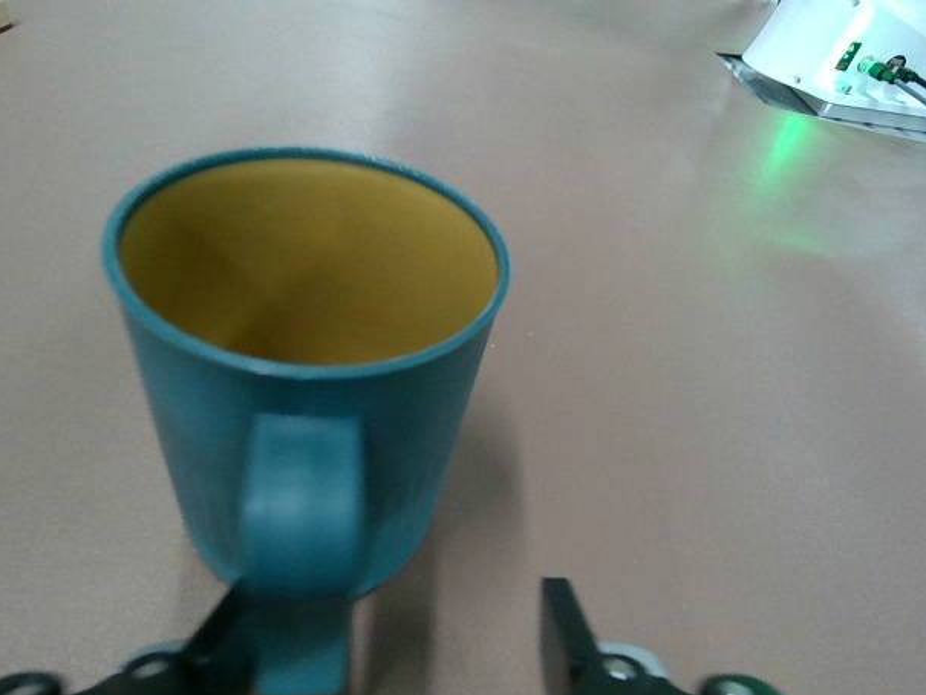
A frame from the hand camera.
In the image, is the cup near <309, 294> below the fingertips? No.
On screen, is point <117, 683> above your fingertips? No.
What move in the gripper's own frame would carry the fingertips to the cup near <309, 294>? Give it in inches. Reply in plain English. Expressed in the hand's own frame, the displacement to the cup near <309, 294> is 1.1 inches to the left, 3.3 inches up and 0.4 inches forward.
